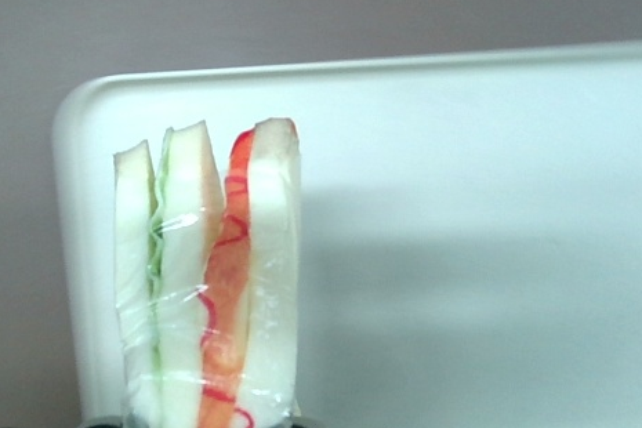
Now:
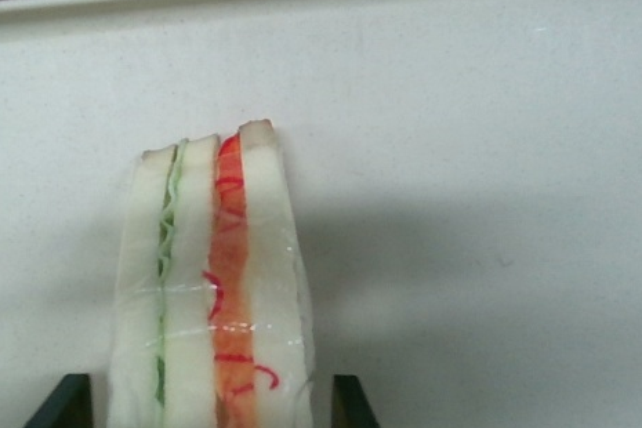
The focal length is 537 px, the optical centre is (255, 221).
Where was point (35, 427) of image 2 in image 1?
on the gripper
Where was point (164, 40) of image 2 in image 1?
[348, 89]
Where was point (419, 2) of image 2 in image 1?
[507, 72]
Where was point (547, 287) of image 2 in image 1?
[580, 259]
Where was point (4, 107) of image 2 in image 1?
[252, 124]
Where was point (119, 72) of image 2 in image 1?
[320, 107]
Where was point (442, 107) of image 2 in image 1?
[517, 138]
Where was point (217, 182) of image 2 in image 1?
moved
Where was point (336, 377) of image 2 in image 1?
on the gripper
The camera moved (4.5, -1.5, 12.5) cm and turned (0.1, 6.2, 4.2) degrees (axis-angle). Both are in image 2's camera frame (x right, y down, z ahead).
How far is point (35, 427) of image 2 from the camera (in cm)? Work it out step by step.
In image 1: it moves with the camera, so can't triangulate
Depth ≈ 12.3 cm
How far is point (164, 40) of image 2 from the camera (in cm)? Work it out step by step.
In image 1: (348, 89)
Lens distortion: small
Without the rotation = (348, 89) rotated by (-0.1, -6.2, -4.2) degrees = (279, 87)
Disparity in x = 279 − 164 = 115 px
Pixels from centre = 279 − 255 = 24 px
Depth = (focal length × move right − pixels from centre × move ahead) / disparity = (537 × 4.5 − 24 × 12.5) / 115 = (2416.5 − 300) / 115 = 2116.5 / 115 = 18.4 cm
